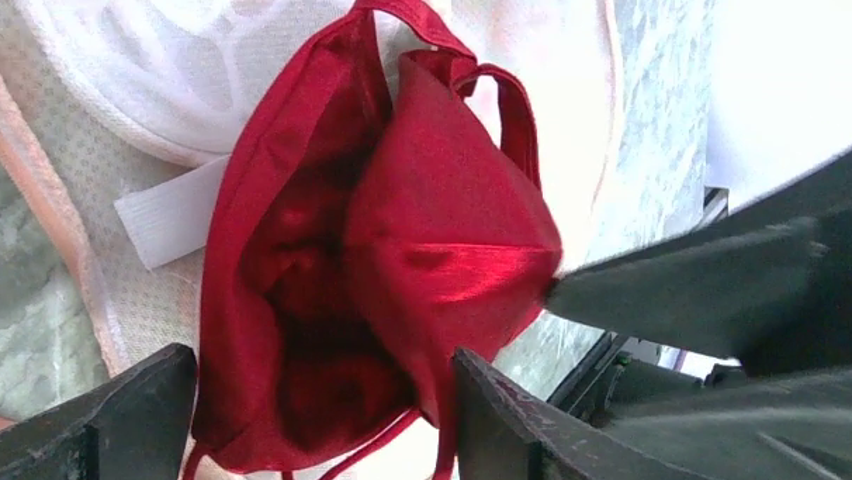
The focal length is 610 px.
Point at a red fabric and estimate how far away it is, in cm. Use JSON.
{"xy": [384, 249], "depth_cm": 14.6}
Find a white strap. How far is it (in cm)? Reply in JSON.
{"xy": [165, 214], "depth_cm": 18.8}
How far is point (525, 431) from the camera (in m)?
0.091
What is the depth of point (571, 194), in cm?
38.0
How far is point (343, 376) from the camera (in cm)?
16.1
